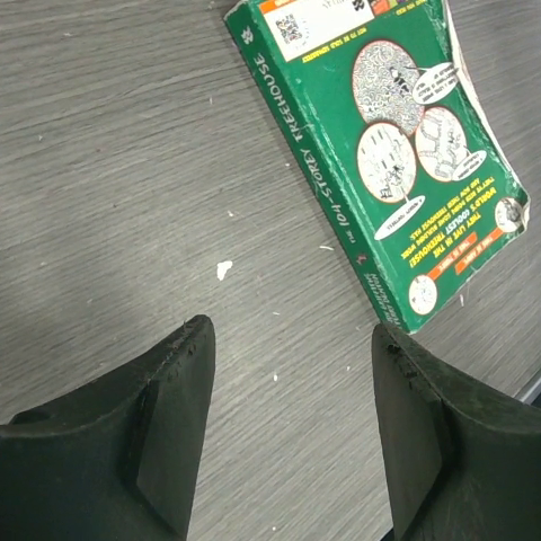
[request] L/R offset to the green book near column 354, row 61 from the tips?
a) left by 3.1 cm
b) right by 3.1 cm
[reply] b
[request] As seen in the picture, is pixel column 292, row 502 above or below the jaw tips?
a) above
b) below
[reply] b
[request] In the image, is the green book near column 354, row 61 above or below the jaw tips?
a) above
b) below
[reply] a
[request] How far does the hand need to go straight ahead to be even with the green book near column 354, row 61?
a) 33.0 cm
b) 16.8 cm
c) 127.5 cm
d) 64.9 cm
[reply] b
